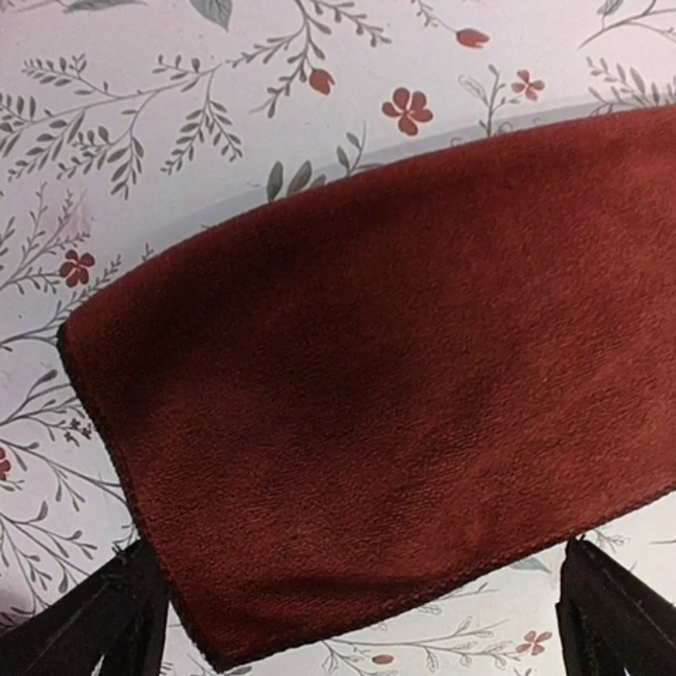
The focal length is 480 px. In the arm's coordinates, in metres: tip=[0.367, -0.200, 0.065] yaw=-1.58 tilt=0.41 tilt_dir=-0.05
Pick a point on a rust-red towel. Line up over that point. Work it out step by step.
Rust-red towel: pixel (426, 366)
Where the gripper would land: (359, 488)
Offset right in the picture ~ 0.021 m
Offset up in the picture ~ 0.039 m
Picture right, in the arm's axes = (cos(yaw), sin(yaw)) = (cos(-1.58), sin(-1.58)) = (-0.009, -1.000)
Picture up, in the arm's axes = (-sin(yaw), cos(yaw)) = (1.000, -0.009)
Move = offset right * picture right + offset up * picture up = 0.021 * (-0.009, -1.000) + 0.039 * (1.000, -0.009) = (0.039, -0.021) m
Target = tip + move = (0.367, -0.200) + (0.039, -0.021) = (0.406, -0.221) m
Distance to move = sqrt(0.039**2 + (-0.021)**2) = 0.044 m
Lined up already (within 0.02 m)? 0.044 >= 0.02, so no
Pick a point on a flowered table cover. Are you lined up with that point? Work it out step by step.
Flowered table cover: pixel (137, 123)
Where the gripper would land: (359, 488)
Offset right in the picture ~ -0.079 m
Offset up in the picture ~ 0.124 m
Picture right, in the arm's axes = (cos(yaw), sin(yaw)) = (cos(-1.58), sin(-1.58)) = (-0.009, -1.000)
Picture up, in the arm's axes = (-sin(yaw), cos(yaw)) = (1.000, -0.009)
Move = offset right * picture right + offset up * picture up = -0.079 * (-0.009, -1.000) + 0.124 * (1.000, -0.009) = (0.125, 0.078) m
Target = tip + move = (0.367, -0.200) + (0.125, 0.078) = (0.492, -0.122) m
Distance to move = sqrt(0.125**2 + 0.078**2) = 0.147 m
Lined up (within 0.02 m)? 0.147 >= 0.02, so no
